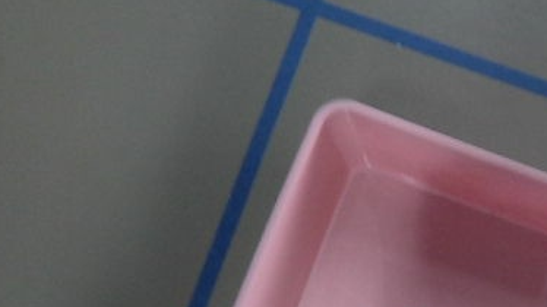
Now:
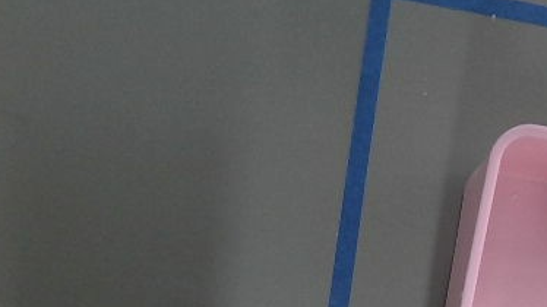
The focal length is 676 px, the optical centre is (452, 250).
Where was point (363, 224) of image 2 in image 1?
[255, 193]
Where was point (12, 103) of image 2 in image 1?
[0, 46]
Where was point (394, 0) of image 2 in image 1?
[318, 20]
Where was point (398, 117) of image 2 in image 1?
[303, 111]
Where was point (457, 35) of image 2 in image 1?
[365, 54]
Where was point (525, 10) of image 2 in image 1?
[427, 44]
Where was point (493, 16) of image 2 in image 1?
[399, 45]
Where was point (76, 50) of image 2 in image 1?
[59, 15]
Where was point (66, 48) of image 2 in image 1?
[51, 12]
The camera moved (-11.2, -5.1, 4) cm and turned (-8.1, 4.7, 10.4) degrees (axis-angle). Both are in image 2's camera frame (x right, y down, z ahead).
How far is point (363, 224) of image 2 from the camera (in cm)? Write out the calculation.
In image 1: (255, 193)
Lens distortion: small
Without the rotation = (255, 193) rotated by (8.1, -4.7, -10.4) degrees = (173, 136)
Parallax in x = 173 - 363 = -190 px
Pixels from centre = 173 - 452 = -279 px
Depth = (focal length × move right - pixels from centre × move ahead) / parallax = (676 × (-11.2) - (-279) × 4) / (-190) = (-7571.2 - (-1116)) / (-190) = -6455.2 / (-190) = 34.0 cm
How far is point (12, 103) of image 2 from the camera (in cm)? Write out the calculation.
In image 1: (0, 46)
Lens distortion: small
Without the rotation = (0, 46) rotated by (8.1, -4.7, -10.4) degrees = (-153, 22)
Parallax in x = -153 - 12 = -165 px
Pixels from centre = -153 - 452 = -605 px
Depth = (focal length × move right - pixels from centre × move ahead) / parallax = (676 × (-11.2) - (-605) × 4) / (-165) = (-7571.2 - (-2420)) / (-165) = -5151.2 / (-165) = 31.2 cm
